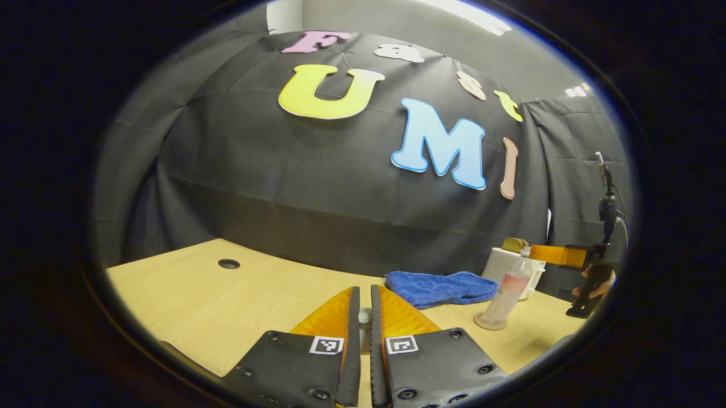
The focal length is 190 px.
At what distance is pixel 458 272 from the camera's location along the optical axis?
560 millimetres

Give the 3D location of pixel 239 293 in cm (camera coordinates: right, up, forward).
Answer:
(-22.9, -17.6, 23.9)

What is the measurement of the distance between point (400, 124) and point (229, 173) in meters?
0.575

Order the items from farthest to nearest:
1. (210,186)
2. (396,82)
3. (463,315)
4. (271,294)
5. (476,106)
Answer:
1. (476,106)
2. (396,82)
3. (210,186)
4. (463,315)
5. (271,294)

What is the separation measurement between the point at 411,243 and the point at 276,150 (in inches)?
20.53

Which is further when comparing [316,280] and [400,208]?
[400,208]

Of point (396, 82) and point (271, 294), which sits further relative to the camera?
point (396, 82)

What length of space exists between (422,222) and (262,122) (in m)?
0.626

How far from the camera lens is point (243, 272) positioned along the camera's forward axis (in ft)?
1.069

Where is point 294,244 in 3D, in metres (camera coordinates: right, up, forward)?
(-0.204, -0.117, 0.497)

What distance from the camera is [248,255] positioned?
1.427ft

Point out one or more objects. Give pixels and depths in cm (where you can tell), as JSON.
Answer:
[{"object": "towel", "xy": [439, 288], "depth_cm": 40.8}, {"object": "bottle", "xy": [507, 289]}, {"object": "toaster", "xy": [502, 262], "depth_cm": 47.7}]

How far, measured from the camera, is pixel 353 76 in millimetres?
505

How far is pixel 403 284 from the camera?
1.381 ft

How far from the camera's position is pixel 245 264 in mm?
372

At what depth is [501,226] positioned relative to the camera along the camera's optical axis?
23.36 inches

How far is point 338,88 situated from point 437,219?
0.615m

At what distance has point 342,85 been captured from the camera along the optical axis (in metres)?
0.499
